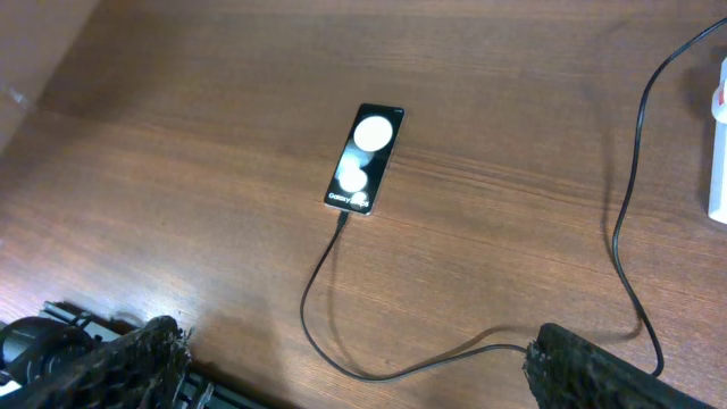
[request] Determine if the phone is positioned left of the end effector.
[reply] Yes
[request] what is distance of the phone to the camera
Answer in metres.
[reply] 0.504
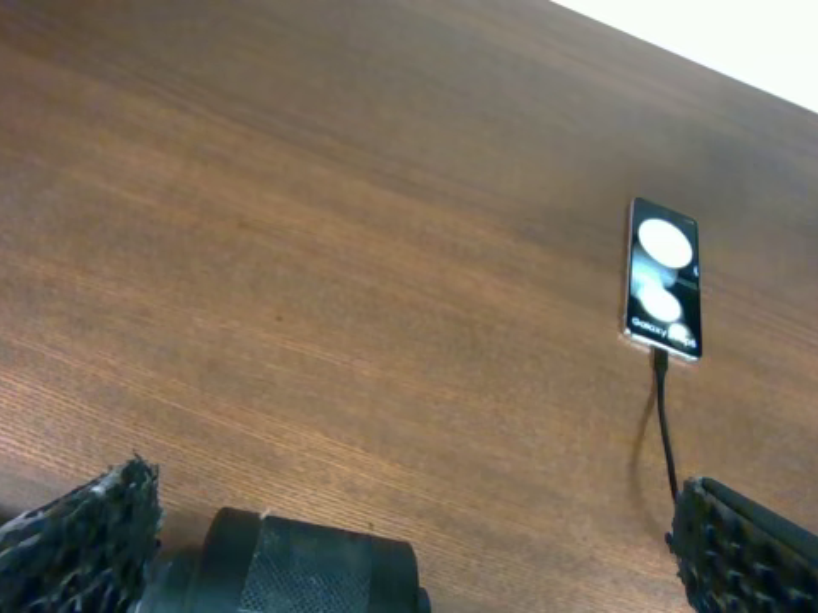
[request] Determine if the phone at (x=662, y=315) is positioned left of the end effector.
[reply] No
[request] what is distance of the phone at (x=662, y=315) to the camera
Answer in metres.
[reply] 0.470
